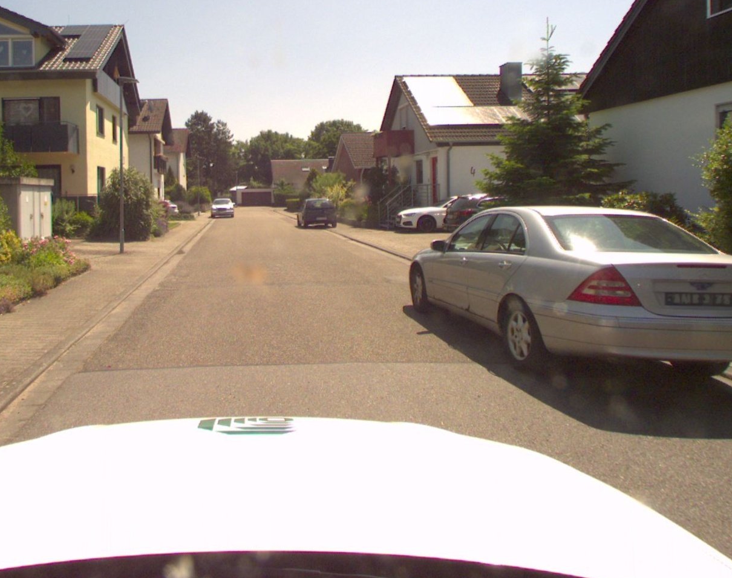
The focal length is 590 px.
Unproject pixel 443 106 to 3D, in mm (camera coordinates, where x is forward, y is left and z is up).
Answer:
(26994, -3365, 8158)

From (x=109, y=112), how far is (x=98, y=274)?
1814 cm

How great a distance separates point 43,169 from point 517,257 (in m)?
22.4

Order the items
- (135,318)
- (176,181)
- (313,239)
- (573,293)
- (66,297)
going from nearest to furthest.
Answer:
1. (573,293)
2. (135,318)
3. (66,297)
4. (313,239)
5. (176,181)

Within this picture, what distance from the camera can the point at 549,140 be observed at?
14205 millimetres

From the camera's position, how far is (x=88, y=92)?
21.6 meters

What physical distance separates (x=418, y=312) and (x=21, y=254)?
26.2 ft

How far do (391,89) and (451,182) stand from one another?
7712mm

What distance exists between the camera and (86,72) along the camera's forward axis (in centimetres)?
2055

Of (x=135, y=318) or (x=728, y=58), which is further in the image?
(x=728, y=58)

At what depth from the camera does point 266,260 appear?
13.8 m

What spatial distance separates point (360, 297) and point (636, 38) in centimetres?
915

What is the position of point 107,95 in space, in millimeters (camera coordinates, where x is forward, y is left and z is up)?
(24099, 11737, 8561)

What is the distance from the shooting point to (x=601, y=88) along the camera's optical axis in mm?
14692

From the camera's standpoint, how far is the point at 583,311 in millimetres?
4842

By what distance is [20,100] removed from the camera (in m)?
21.2

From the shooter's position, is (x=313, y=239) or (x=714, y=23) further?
(x=313, y=239)

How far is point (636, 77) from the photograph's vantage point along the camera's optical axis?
13591 mm

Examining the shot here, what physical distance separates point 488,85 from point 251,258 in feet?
61.7

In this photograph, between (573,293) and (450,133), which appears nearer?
(573,293)

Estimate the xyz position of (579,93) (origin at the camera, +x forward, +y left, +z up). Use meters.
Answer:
(15.15, -5.03, 4.75)

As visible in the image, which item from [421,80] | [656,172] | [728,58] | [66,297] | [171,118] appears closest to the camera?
[66,297]

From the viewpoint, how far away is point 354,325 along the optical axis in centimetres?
704
